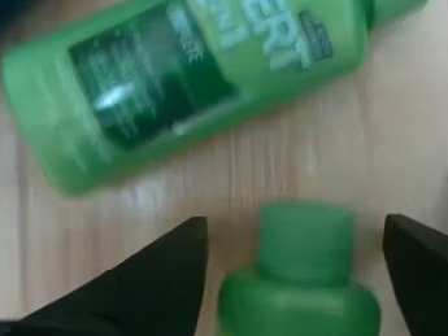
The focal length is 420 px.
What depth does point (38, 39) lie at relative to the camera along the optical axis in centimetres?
9.7

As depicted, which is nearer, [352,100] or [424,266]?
[424,266]

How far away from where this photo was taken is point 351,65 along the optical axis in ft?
0.308

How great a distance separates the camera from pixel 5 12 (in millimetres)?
108

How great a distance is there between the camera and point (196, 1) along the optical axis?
0.090 meters

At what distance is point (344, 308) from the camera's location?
0.085 metres

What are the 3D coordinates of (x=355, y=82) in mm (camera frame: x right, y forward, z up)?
(36, 111, 23)

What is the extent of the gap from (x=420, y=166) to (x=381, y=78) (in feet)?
0.086

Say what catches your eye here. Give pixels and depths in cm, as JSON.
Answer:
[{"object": "small green bottle", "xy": [295, 295], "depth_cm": 8.6}]

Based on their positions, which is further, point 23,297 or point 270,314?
point 23,297

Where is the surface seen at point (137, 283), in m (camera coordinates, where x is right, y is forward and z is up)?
(-0.014, 0.071, -0.019)

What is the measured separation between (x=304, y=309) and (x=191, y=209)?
1.73 inches

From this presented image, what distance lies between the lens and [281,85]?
0.093 m

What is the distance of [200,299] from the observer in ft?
0.320

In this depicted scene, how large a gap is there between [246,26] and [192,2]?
1.2 cm

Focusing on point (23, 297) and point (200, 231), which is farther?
point (23, 297)

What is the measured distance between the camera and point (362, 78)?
111 mm
